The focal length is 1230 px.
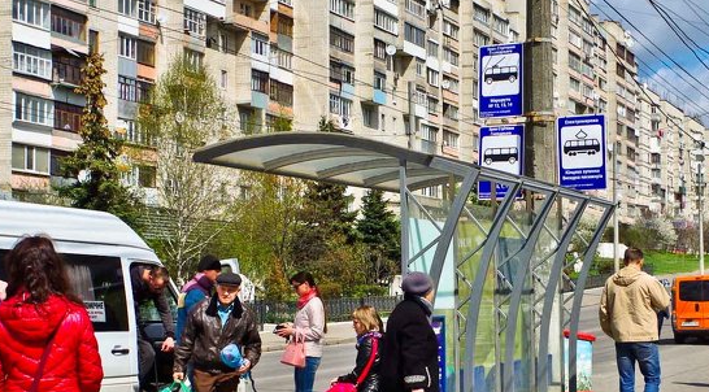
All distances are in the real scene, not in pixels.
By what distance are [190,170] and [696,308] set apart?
19212 millimetres

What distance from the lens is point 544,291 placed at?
12.3 meters

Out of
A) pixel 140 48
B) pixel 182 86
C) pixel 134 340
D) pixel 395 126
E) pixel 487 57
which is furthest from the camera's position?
pixel 395 126

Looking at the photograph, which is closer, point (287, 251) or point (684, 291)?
point (684, 291)

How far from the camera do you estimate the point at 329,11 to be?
69.7m

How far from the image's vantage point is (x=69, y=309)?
551 cm

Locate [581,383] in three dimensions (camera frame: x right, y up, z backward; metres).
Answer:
(2.89, -2.39, -15.49)

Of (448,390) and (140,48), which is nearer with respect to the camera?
(448,390)

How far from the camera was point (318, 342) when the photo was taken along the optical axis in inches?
442

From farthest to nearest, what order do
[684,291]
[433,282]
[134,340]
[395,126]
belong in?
[395,126]
[684,291]
[134,340]
[433,282]

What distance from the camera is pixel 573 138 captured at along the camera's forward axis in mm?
13919

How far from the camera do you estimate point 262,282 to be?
1880 inches

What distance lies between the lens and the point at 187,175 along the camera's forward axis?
43746mm

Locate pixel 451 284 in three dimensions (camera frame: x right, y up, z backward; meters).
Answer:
(0.81, -0.75, -10.27)

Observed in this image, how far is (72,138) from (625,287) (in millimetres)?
42841

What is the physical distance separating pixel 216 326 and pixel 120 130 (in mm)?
35197

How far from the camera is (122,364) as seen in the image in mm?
11091

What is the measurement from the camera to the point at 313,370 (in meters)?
11.1

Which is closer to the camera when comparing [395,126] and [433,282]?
[433,282]

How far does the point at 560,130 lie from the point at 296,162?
447 cm

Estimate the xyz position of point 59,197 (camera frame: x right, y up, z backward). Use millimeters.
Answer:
(-10685, -98, -45464)

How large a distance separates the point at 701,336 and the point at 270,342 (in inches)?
513

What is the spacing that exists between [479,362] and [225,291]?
2310 mm
